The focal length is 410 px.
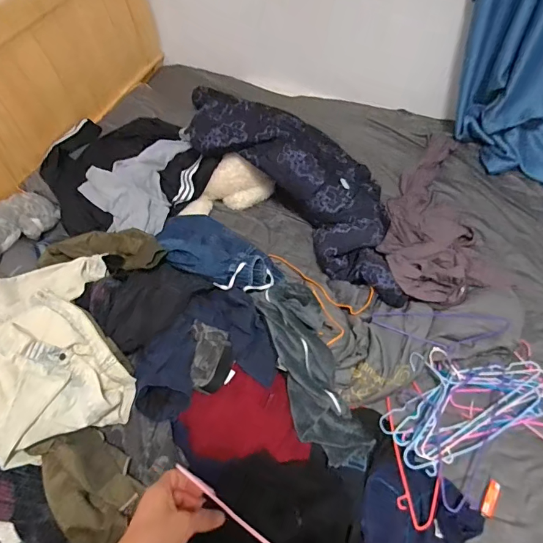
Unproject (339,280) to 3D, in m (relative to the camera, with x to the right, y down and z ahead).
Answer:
(0.205, 0.027, 1.238)

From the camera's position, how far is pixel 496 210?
1.410 m

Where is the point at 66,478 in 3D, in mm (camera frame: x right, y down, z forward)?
(-440, 445, 883)

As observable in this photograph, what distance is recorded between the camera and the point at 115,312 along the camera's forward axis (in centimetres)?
105.4

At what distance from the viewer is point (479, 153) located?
1.572 metres

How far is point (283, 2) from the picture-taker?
205.0 cm

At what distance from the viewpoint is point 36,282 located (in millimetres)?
1078

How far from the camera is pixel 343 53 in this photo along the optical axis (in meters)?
2.227

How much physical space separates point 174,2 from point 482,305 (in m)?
1.840

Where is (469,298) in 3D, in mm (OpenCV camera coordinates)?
(573, 79, 1190)

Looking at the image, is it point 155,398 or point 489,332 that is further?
point 489,332

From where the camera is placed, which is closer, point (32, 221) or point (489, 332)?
point (489, 332)

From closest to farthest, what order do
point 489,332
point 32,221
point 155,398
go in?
point 155,398 < point 489,332 < point 32,221

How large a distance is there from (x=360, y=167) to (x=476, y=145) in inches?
19.47

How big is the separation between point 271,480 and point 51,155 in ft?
4.338

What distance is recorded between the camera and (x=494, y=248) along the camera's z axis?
1341 millimetres

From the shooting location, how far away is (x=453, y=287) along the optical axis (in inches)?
44.75

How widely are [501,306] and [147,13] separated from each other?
177.3 centimetres

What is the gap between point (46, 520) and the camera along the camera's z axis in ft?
2.838

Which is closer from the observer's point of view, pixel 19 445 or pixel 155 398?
pixel 19 445

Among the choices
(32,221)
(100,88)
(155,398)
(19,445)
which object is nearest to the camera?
(19,445)

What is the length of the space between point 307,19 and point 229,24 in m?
0.410

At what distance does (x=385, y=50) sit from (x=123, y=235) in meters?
1.784
